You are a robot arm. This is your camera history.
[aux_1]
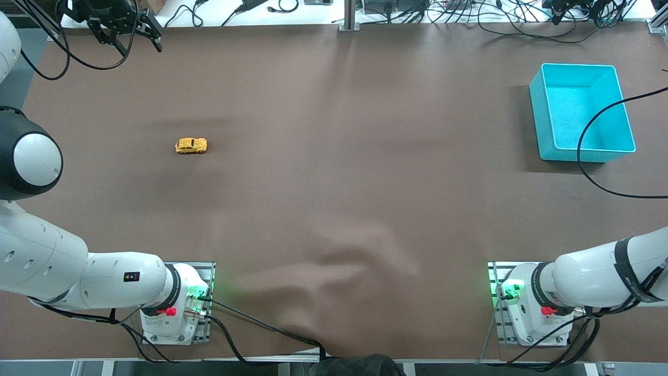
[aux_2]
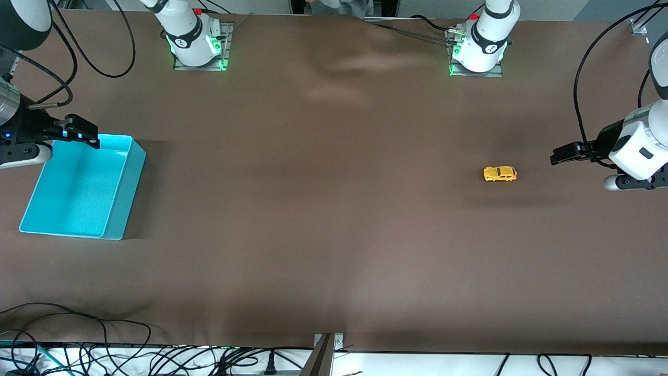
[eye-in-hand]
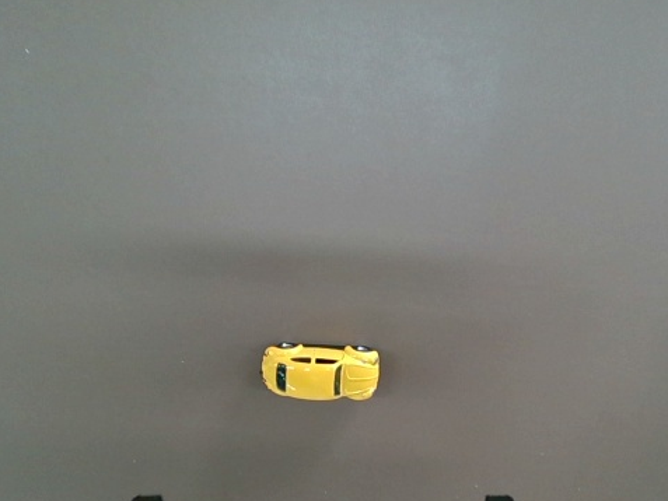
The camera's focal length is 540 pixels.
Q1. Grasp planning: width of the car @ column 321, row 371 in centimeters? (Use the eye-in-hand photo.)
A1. 4.8 centimetres.

